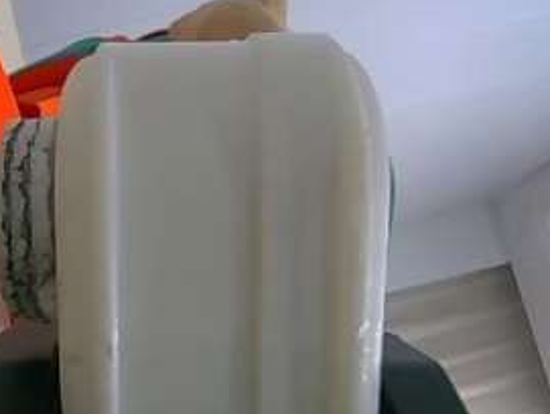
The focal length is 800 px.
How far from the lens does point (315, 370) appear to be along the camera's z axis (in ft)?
0.214

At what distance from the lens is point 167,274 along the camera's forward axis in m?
0.065

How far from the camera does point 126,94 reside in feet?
0.224

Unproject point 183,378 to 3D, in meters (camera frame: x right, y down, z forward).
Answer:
(-0.007, 0.014, 0.064)

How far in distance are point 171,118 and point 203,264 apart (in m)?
0.013

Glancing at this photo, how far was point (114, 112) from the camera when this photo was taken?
0.068 m

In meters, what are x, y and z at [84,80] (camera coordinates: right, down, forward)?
(-0.017, -0.011, 0.070)

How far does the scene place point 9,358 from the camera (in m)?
0.074

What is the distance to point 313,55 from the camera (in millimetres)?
72

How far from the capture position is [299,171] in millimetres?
68

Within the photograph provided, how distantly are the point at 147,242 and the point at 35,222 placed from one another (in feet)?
0.049

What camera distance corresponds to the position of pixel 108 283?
0.064 metres

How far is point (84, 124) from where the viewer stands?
68 millimetres

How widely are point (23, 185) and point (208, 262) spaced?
0.86 inches

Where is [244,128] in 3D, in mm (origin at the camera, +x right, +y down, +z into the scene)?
(-3, -6, 69)
